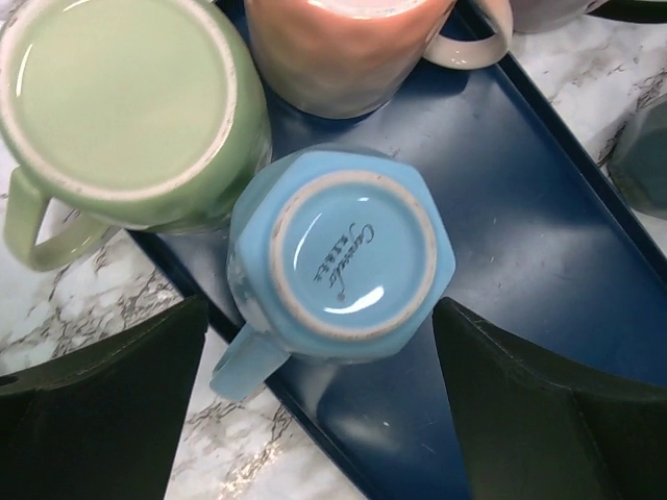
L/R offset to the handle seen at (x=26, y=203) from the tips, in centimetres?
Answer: 9.9 centimetres to the left
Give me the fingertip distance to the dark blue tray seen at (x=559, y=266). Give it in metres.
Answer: 0.165 metres
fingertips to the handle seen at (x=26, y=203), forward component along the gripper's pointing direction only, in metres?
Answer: 0.020 metres
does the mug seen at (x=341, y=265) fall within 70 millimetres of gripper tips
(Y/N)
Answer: Y
